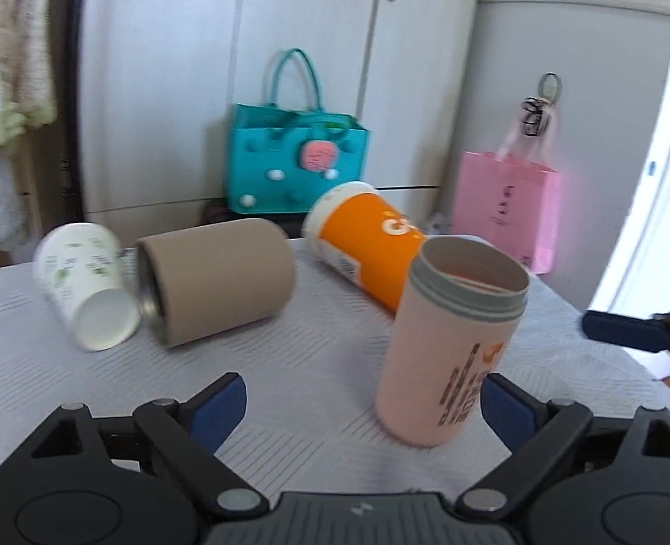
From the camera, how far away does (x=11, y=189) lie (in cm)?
73.1

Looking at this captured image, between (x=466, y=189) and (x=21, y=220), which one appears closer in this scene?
(x=21, y=220)

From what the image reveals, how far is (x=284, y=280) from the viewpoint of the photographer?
0.967 feet

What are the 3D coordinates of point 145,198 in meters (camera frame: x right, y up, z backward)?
(-0.447, 0.173, -0.906)

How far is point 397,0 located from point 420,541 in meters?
1.159

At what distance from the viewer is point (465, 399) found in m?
0.200

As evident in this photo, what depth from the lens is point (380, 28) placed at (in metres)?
0.946

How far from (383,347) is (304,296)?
85 millimetres

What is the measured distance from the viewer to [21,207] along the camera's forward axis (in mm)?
787

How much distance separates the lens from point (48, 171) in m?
0.899

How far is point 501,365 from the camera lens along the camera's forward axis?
11.97 inches

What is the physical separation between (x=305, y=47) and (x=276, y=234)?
78.4 centimetres

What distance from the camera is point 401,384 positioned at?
212 mm

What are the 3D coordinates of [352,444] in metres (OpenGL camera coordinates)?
(0.009, -0.098, -0.226)

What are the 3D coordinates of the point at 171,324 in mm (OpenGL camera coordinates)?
(-100, -31, -242)

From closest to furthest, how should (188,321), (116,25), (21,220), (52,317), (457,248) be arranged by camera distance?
1. (457,248)
2. (188,321)
3. (52,317)
4. (116,25)
5. (21,220)

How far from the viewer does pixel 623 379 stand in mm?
301

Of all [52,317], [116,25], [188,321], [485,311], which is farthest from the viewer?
[116,25]

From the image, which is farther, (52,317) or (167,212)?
(167,212)

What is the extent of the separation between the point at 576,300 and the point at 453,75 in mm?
731

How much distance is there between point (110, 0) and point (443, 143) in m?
1.016

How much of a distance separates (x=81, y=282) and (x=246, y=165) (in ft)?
1.977
